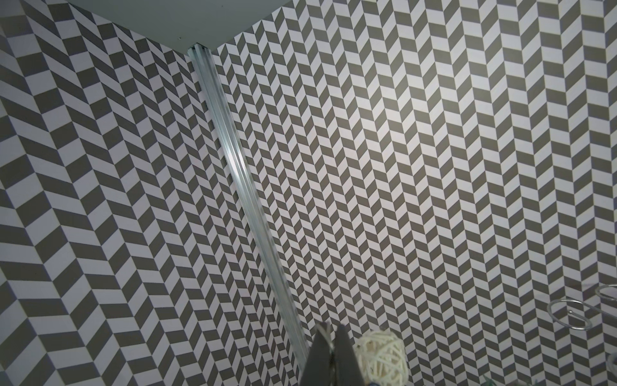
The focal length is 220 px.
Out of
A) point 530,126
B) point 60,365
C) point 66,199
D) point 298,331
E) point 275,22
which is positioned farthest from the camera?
point 298,331

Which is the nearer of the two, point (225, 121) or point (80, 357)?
point (80, 357)

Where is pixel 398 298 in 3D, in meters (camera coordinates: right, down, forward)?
(0.205, 0.237, 0.537)

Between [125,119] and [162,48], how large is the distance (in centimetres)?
20.6

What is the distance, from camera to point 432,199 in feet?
1.50

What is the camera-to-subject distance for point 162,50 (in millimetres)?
452

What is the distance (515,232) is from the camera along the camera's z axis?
42.4 cm

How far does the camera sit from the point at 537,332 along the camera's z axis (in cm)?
46.0

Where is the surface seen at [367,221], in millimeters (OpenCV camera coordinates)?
(122, 54, 515)

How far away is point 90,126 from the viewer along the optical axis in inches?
11.90

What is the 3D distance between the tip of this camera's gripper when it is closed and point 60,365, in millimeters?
319

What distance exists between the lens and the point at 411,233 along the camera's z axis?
489 mm

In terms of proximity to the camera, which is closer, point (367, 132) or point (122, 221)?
point (122, 221)

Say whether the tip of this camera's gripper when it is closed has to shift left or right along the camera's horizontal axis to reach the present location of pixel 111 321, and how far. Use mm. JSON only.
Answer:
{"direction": "left", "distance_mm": 256}

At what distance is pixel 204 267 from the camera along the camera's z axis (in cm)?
40.8

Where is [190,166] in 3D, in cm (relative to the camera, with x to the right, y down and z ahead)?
(-25.5, -5.7, 43.5)

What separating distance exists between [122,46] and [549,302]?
0.93m

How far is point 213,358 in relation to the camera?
1.244 ft

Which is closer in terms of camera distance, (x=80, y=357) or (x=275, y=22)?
(x=80, y=357)

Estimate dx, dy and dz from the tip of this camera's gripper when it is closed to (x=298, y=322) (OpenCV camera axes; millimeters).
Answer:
(-53, 290, 531)

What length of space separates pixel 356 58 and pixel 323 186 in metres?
0.26

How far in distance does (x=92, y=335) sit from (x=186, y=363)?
0.14 metres

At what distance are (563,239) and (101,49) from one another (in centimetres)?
85.8

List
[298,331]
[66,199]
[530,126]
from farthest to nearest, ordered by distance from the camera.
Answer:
[298,331]
[530,126]
[66,199]

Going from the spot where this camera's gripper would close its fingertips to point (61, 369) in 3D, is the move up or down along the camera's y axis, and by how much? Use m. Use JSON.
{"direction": "down", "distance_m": 0.117}

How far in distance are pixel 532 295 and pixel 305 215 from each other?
510 millimetres

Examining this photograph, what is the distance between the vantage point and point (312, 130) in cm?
50.5
